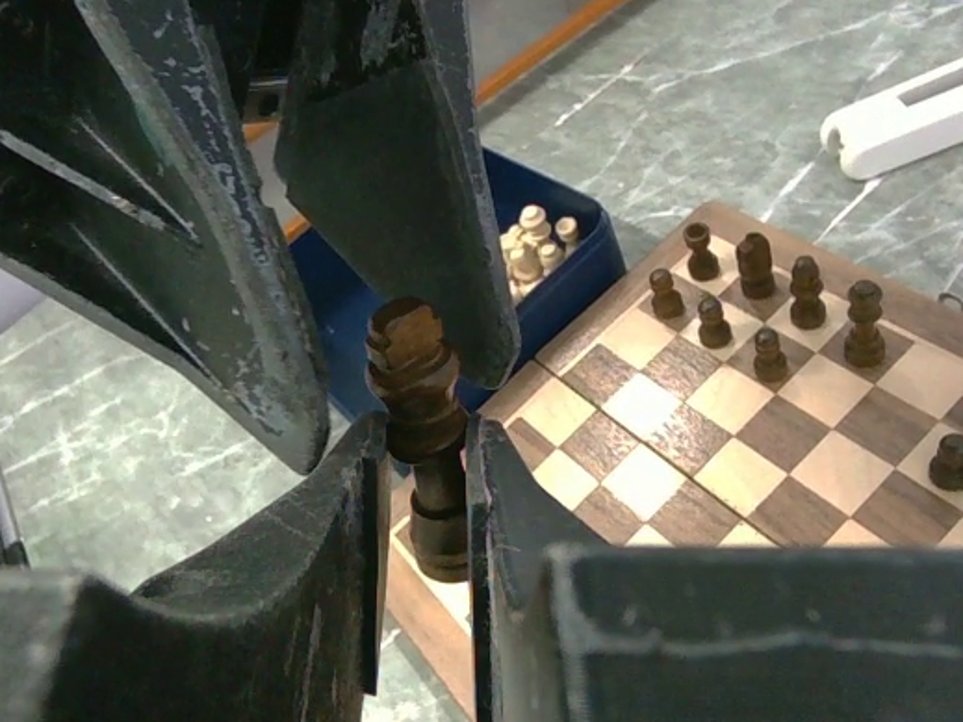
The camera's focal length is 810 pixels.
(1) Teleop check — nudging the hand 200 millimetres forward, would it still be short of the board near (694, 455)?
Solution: No
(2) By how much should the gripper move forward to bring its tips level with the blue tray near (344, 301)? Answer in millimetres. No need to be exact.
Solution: 302
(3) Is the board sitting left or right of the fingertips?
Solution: right
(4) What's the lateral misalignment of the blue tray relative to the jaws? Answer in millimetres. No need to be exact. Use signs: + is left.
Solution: +81
